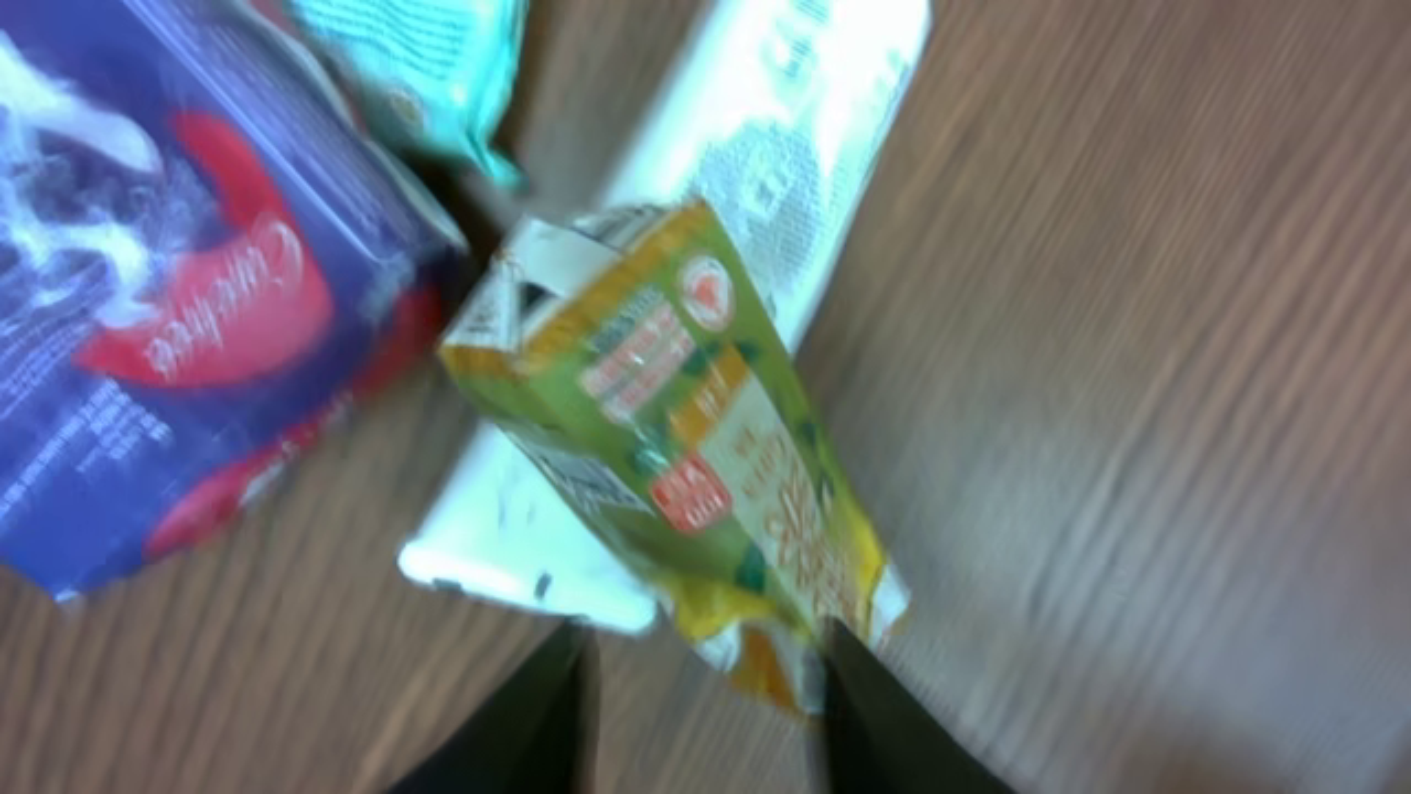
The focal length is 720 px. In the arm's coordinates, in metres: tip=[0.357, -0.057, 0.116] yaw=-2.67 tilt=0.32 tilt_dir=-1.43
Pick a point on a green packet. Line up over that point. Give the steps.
Green packet: at (614, 353)
Going straight down, the gripper lands at: (674, 538)
Gap right in the image ≈ -0.011 m
Gap up in the image ≈ 0.037 m
Image right, in the arm's axes = (cos(yaw), sin(yaw)) = (cos(-2.67), sin(-2.67)) = (-0.891, -0.454)
Image up, in the arm's axes = (-sin(yaw), cos(yaw)) = (0.454, -0.891)
Move = gap right * image right + gap up * image up = -0.011 * (-0.891, -0.454) + 0.037 * (0.454, -0.891) = (0.027, -0.028) m
Goal = tip + move = (0.357, -0.057) + (0.027, -0.028) = (0.384, -0.085) m
Distance to move = sqrt(0.027^2 + (-0.028)^2) = 0.039 m
Lined up to begin with (within 0.02 m)? 0.039 >= 0.02, so no
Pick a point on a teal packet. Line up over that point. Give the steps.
Teal packet: at (424, 54)
Going straight down, the gripper lands at: (674, 538)
Gap right in the image ≈ -0.056 m
Gap up in the image ≈ 0.105 m
Image right, in the arm's axes = (cos(yaw), sin(yaw)) = (cos(-2.67), sin(-2.67)) = (-0.891, -0.454)
Image up, in the arm's axes = (-sin(yaw), cos(yaw)) = (0.454, -0.891)
Move = gap right * image right + gap up * image up = -0.056 * (-0.891, -0.454) + 0.105 * (0.454, -0.891) = (0.098, -0.068) m
Goal = tip + move = (0.357, -0.057) + (0.098, -0.068) = (0.455, -0.125) m
Distance to move = sqrt(0.098^2 + (-0.068)^2) = 0.119 m
Lined up to begin with (within 0.02 m)? 0.119 >= 0.02, so no
